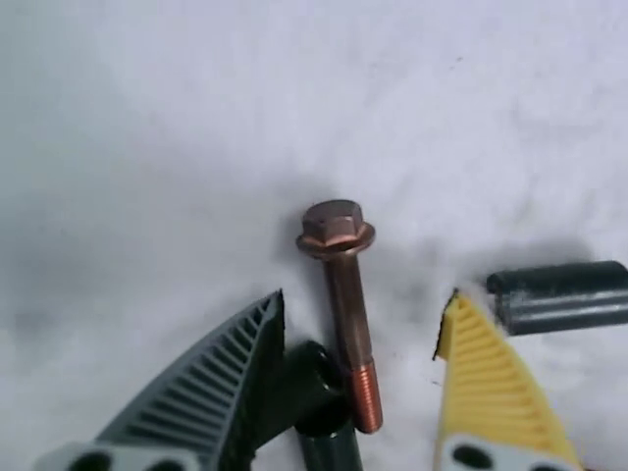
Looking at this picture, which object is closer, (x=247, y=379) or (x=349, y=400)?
(x=247, y=379)

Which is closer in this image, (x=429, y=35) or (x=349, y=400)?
(x=429, y=35)

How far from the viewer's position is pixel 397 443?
152mm

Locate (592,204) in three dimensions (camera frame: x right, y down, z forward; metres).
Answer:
(0.079, -0.009, 0.127)

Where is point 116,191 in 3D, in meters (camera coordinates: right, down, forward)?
(-0.056, -0.012, 0.124)

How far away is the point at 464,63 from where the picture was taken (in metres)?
0.115

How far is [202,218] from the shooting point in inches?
4.99

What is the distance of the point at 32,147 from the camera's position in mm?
121

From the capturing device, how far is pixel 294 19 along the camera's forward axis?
0.367 ft

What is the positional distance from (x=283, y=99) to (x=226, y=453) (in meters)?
0.084

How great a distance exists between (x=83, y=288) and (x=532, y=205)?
5.25 inches

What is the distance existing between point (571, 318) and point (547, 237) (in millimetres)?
24

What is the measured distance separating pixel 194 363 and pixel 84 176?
0.064 metres

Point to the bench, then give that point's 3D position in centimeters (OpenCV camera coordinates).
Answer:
(148, 118), at (-4.4, -3.1, 11.9)

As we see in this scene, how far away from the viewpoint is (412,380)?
144mm

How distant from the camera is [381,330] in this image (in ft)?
0.453

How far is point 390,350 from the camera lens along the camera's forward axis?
0.141 meters

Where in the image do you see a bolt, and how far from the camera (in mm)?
(345, 295), 122 mm

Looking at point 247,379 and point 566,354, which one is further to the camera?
point 566,354

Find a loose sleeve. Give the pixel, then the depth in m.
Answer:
(316,388), 0.127 m
